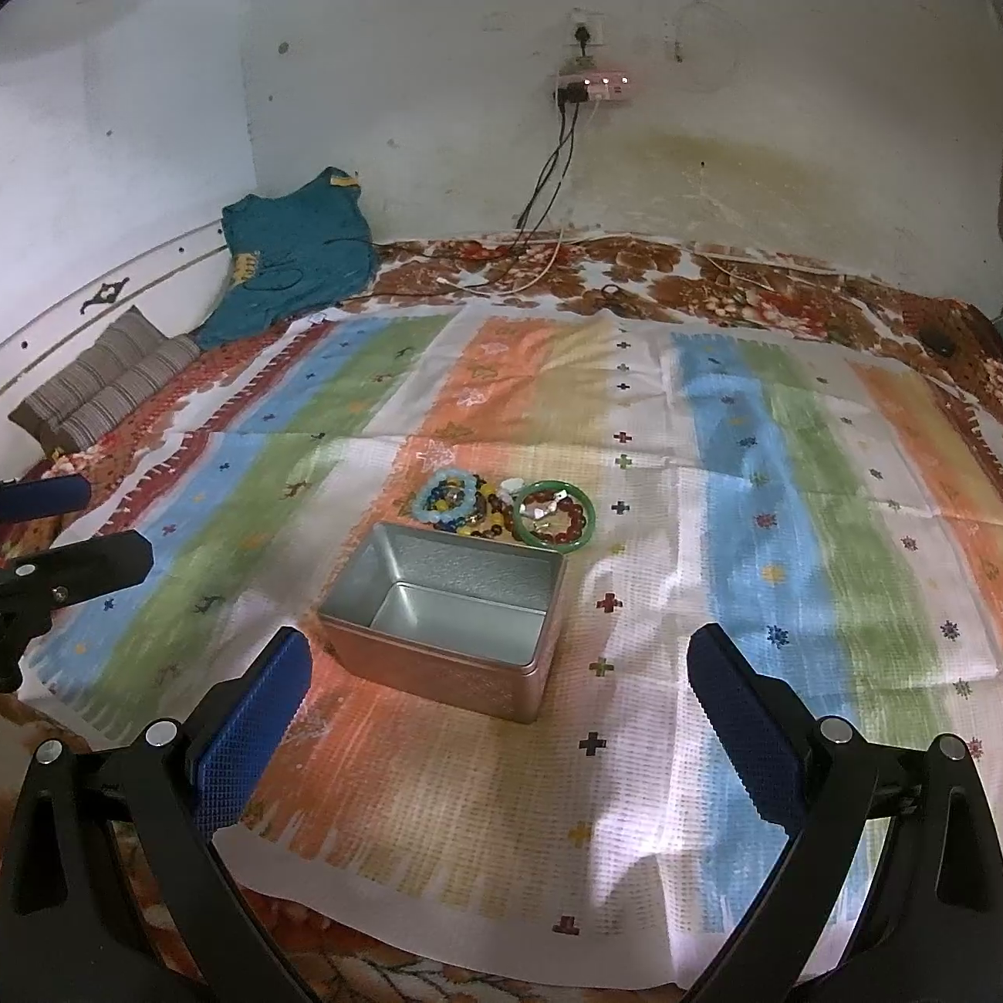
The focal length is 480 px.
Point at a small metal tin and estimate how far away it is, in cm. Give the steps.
Position in the image: (446, 618)
Opposite edges: (420, 696), (460, 536)
Span in the image = √((460 - 420)² + (696 - 536)²) = 165 px
Real span ≈ 11.2 cm
Distance = focal length × real span / span in the image = 480 × 11.2 / 165 = 32.6 cm
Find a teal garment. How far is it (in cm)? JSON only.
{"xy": [309, 238], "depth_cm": 95.9}
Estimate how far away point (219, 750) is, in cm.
6.6
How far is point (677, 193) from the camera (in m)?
0.856
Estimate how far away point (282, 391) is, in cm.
64.4
